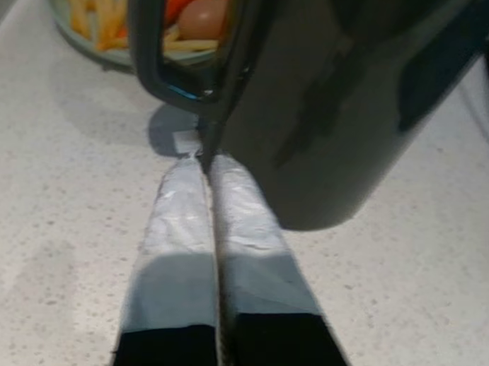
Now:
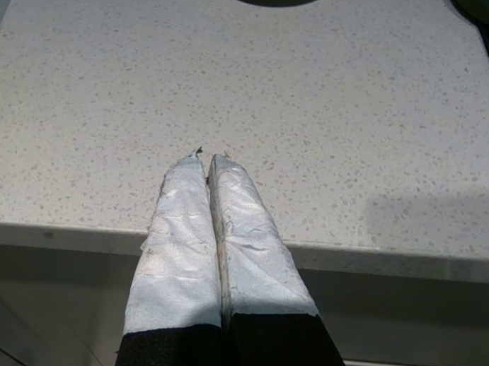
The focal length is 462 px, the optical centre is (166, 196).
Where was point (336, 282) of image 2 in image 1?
out of view
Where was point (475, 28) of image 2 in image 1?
out of view
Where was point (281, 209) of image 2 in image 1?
out of view
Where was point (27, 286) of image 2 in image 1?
out of view
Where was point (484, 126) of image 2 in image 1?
out of view
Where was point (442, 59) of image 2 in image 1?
out of view
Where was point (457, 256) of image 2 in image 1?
out of view
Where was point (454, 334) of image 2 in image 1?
out of view
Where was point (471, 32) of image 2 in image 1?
out of view
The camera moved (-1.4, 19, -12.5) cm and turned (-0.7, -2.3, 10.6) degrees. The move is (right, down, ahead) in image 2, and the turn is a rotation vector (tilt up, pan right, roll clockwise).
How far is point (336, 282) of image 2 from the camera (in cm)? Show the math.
Match in image 1: out of view, so can't triangulate
Estimated depth ≈ 36.8 cm
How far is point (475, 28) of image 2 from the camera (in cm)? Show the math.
Match in image 1: out of view, so can't triangulate
Estimated depth ≈ 41.9 cm
